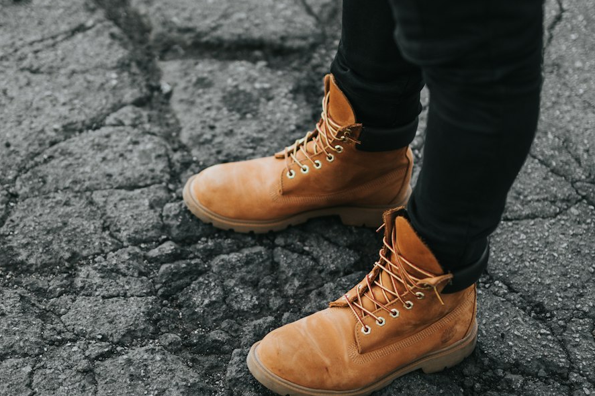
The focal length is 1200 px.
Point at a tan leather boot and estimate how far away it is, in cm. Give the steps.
Location: (373, 329)
Edge pixels: (266, 385), (473, 284)
Apparent size = sqrt((473 - 266)**2 + (385 - 284)**2) = 230 px
True size ~ 29.5 cm
Depth = focal length * true size / apparent size = 1200 * 29.5 / 230 = 153.9 cm
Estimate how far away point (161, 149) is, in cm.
188.0
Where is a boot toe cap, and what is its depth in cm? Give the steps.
Location: (300, 355)
Edge pixels: (250, 367), (340, 345)
Apparent size = sqrt((340 - 250)**2 + (367 - 345)**2) = 93 px
True size ~ 12.0 cm
Depth = focal length * true size / apparent size = 1200 * 12.0 / 93 = 154.8 cm
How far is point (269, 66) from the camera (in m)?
2.015
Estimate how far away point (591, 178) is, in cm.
184.0
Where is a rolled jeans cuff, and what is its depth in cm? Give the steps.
Location: (387, 137)
Edge pixels: (357, 143), (417, 129)
Apparent size = sqrt((417 - 357)**2 + (143 - 129)**2) = 62 px
True size ~ 8.3 cm
Depth = focal length * true size / apparent size = 1200 * 8.3 / 62 = 160.6 cm
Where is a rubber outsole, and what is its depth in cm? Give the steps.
Location: (362, 391)
Edge pixels: (266, 387), (473, 349)
Apparent size = sqrt((473 - 266)**2 + (387 - 349)**2) = 210 px
True size ~ 27.3 cm
Depth = focal length * true size / apparent size = 1200 * 27.3 / 210 = 156.0 cm
